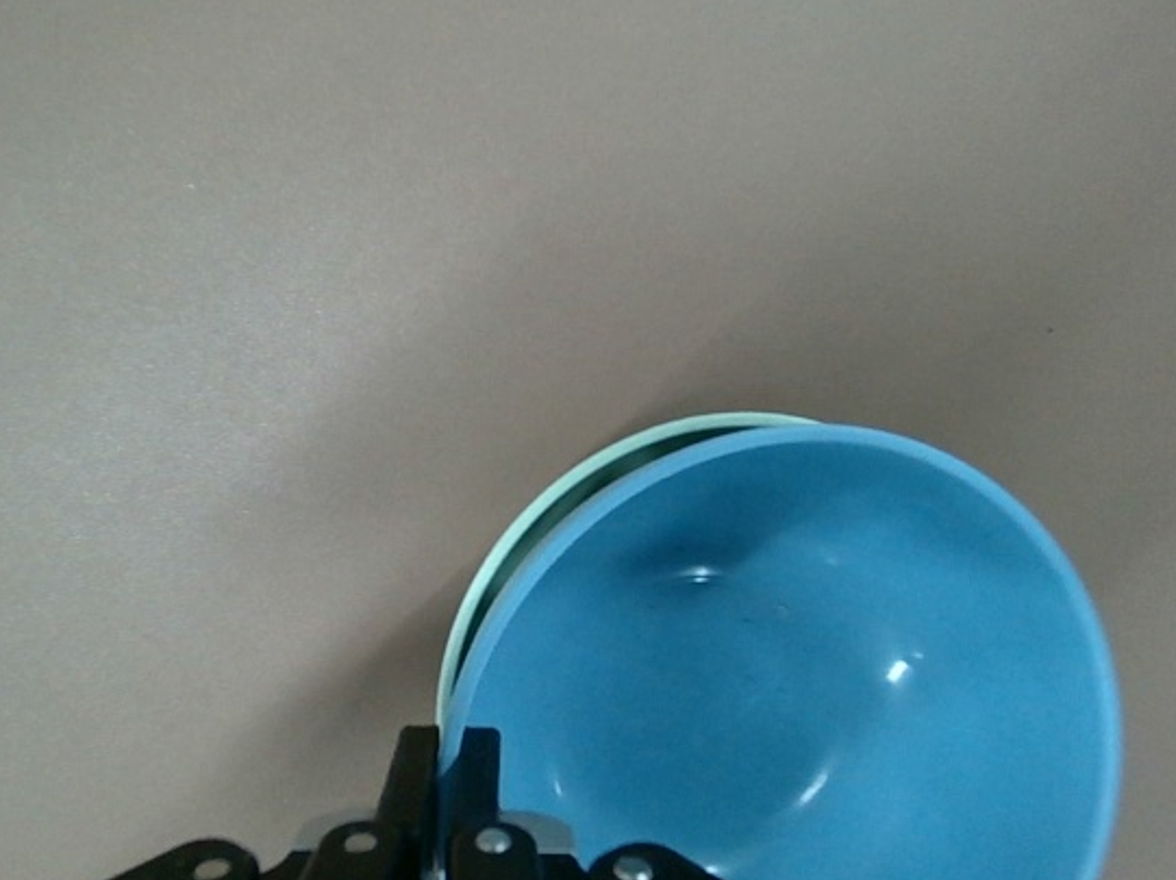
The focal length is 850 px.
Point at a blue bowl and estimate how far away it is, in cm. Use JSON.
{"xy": [801, 659], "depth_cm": 19.8}
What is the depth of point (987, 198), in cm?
24.6
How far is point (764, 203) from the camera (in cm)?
23.8
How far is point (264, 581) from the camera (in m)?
0.230
